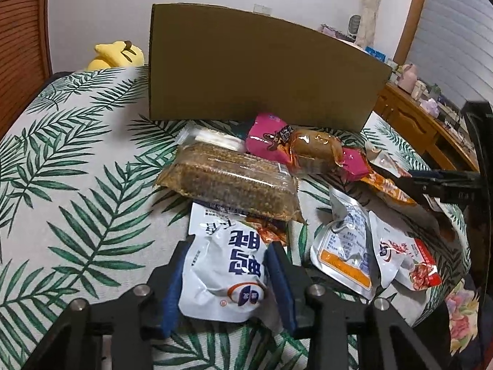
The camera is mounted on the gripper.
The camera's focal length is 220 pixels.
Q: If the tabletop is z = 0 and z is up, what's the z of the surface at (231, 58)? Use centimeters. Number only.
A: 7.3
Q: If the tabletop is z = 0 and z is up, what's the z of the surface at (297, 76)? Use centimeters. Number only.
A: 6.5
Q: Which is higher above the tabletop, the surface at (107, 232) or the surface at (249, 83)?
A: surface at (249, 83)
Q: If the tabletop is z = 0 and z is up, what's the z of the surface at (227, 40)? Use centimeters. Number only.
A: 9.1
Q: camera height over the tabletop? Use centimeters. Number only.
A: 12.0
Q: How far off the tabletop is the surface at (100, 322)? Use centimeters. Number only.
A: 4.0
